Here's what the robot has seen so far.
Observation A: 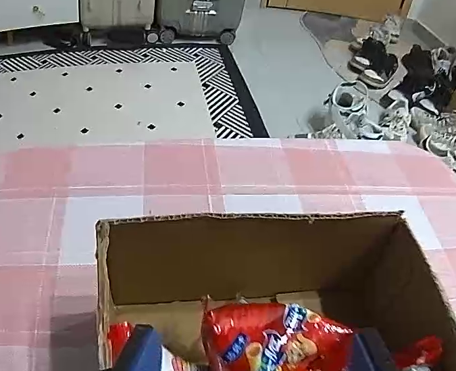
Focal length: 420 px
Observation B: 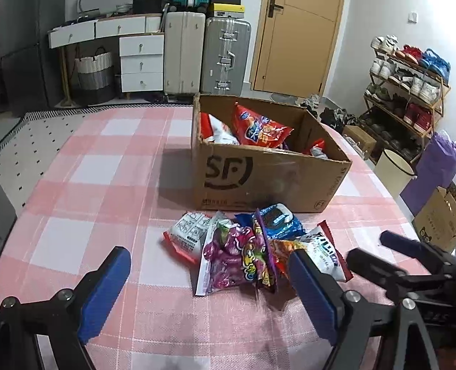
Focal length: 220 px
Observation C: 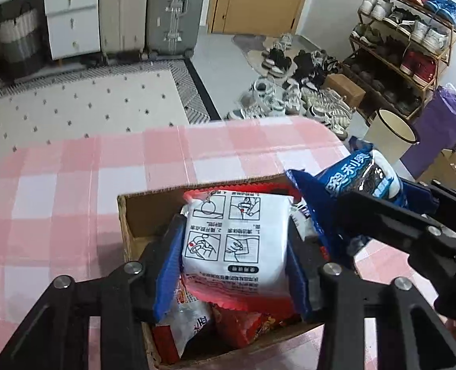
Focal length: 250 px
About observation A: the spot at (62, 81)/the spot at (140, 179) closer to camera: spot at (140, 179)
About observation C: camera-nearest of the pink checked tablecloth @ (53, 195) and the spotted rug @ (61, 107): pink checked tablecloth
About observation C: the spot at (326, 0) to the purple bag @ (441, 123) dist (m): 1.83
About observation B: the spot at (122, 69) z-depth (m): 1.71
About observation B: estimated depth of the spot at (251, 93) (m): 2.54
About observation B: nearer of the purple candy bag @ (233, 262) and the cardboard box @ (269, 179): purple candy bag
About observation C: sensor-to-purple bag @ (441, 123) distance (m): 1.09
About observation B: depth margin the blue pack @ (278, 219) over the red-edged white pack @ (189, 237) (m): 0.04
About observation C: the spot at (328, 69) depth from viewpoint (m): 1.94
